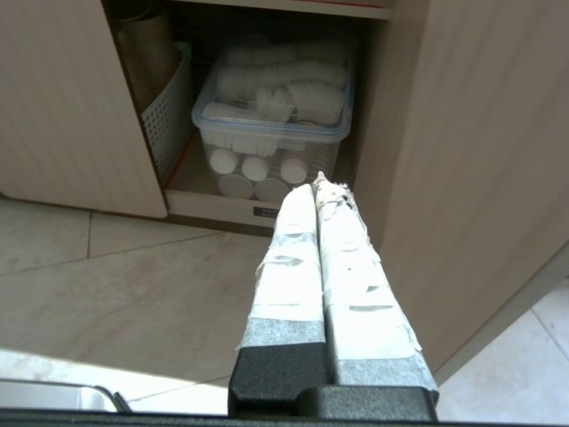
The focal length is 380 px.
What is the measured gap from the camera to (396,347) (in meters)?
0.07

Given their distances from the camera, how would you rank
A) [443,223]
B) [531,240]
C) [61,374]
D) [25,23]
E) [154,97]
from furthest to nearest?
[154,97] → [61,374] → [25,23] → [443,223] → [531,240]

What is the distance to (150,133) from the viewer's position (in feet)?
2.64

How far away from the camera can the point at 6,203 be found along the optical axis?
0.97 metres

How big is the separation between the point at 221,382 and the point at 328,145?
0.48 meters

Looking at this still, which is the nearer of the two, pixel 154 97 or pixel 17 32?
pixel 17 32

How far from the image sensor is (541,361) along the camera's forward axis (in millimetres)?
750

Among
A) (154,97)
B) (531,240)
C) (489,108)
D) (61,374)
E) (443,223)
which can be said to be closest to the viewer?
(531,240)

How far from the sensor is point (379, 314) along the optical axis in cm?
8.2

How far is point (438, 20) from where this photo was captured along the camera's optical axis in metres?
0.34

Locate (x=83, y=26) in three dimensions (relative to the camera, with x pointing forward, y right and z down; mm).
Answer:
(545, -289, -268)

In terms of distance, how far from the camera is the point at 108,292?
0.82 metres

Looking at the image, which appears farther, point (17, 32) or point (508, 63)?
point (17, 32)

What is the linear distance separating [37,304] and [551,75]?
0.93 meters

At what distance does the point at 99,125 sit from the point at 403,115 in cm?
54.0

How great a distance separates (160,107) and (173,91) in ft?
0.23

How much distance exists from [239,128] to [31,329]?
582mm

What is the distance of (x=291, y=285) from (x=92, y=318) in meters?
0.82

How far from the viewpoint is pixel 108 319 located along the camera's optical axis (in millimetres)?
778

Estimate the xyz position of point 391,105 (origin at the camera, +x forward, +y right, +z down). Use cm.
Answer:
(48.4, 13.5, -13.6)

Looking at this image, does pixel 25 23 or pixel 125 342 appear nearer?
pixel 25 23

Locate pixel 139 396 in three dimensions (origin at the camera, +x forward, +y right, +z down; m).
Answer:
(0.685, -0.263, 0.331)

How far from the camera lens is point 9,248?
2.896 feet
